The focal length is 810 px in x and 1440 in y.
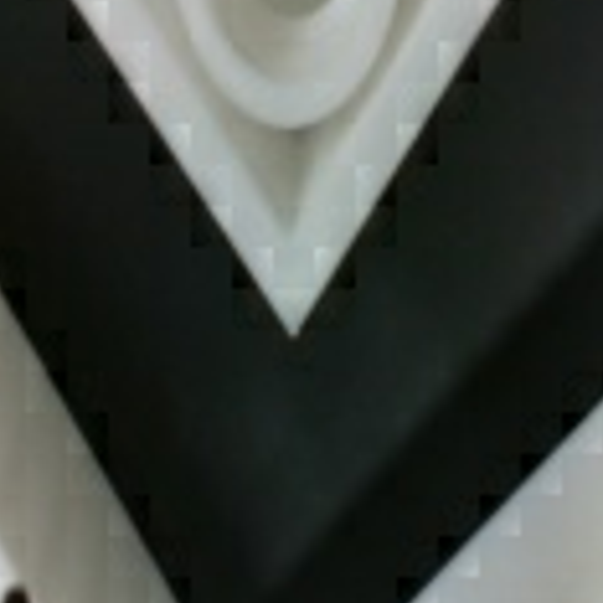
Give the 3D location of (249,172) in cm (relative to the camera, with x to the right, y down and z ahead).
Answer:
(-0.7, -1.0, 11.7)

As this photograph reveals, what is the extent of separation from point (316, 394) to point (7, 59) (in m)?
0.066

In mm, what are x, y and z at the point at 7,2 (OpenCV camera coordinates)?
(-51, -29, 142)

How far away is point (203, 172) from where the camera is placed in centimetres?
11.7

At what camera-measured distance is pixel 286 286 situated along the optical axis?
0.120 metres

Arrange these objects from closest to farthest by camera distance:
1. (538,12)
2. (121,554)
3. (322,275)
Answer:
1. (322,275)
2. (538,12)
3. (121,554)

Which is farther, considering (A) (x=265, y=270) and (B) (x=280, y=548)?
(B) (x=280, y=548)

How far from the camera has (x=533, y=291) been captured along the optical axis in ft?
0.501

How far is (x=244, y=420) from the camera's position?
0.529 ft

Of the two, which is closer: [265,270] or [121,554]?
[265,270]

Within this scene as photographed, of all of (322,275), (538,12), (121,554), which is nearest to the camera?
(322,275)

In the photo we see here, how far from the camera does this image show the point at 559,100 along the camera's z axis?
5.64 inches

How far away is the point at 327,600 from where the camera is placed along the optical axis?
0.172 m

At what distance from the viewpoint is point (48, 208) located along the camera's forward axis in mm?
151

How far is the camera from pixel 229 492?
165 mm

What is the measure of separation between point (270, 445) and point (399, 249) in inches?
1.36

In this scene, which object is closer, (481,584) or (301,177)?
(301,177)

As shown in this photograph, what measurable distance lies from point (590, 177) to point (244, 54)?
0.226ft

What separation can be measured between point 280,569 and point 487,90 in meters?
0.069

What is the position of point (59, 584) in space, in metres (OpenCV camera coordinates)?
(-0.043, 0.028, 0.147)

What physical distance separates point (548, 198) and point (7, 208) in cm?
10.0

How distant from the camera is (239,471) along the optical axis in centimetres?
16.4

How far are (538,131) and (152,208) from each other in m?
0.071
